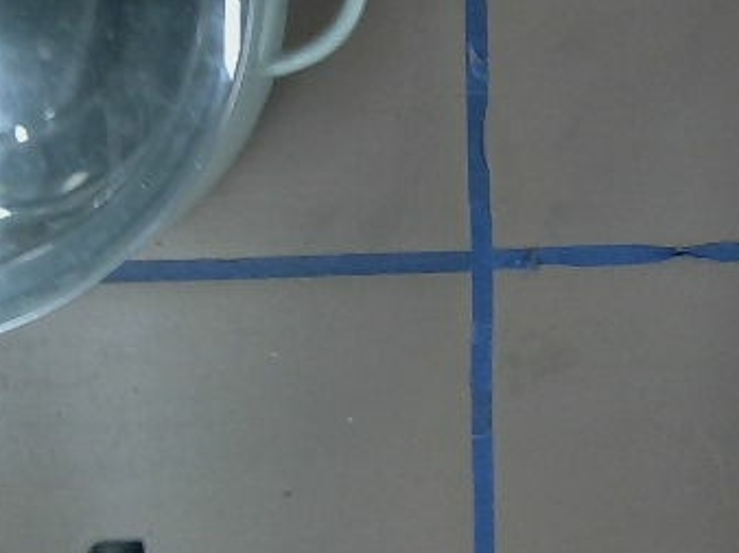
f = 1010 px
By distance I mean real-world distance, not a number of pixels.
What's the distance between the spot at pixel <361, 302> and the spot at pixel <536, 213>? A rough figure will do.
4 in.
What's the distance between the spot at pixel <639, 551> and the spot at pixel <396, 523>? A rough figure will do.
5 in.
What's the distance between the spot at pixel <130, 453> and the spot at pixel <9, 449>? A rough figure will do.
2 in.
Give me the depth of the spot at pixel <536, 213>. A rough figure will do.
18 in.
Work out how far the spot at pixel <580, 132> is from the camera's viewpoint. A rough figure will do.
18 in.
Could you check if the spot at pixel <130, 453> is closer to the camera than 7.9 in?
No.
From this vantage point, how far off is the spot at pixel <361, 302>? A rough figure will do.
18 in.
